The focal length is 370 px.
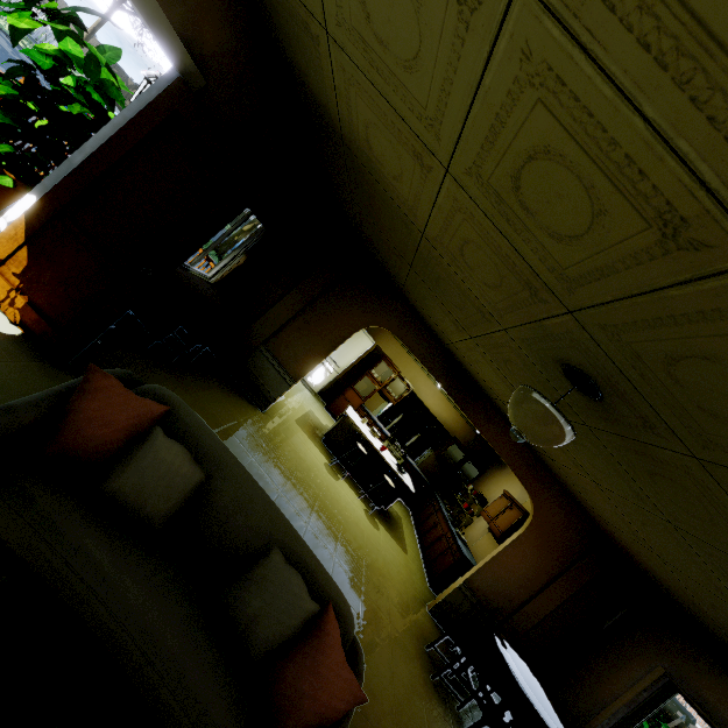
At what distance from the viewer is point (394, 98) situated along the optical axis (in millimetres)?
1919

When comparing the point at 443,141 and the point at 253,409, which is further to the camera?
the point at 253,409

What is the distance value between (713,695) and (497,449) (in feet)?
11.3

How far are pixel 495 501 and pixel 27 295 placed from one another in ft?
26.6

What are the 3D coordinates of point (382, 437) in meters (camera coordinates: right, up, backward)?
(0.50, -1.98, -10.13)

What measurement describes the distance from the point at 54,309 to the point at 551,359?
3.64m

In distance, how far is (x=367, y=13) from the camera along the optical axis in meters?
1.62

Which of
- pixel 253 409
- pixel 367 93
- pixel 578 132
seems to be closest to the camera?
pixel 578 132

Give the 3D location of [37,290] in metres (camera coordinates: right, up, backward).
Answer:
(-2.41, 0.54, -2.74)

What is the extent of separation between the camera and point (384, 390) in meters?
10.3

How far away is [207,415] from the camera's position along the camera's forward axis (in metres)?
4.27

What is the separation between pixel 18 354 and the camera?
2568 millimetres

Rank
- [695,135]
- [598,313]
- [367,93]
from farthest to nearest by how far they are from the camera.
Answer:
[367,93]
[598,313]
[695,135]

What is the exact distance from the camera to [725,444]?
5.50ft

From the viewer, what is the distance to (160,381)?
3908 millimetres

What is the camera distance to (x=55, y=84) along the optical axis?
3318mm

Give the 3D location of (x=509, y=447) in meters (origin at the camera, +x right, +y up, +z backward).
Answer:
(2.24, -1.29, -5.76)

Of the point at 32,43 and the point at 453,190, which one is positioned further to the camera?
the point at 32,43

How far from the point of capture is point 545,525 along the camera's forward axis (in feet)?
18.9

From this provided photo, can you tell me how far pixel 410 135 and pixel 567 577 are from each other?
21.2ft

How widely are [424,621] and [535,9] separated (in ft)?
20.9

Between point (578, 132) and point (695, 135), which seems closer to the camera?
point (695, 135)

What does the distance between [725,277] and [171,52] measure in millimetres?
3263
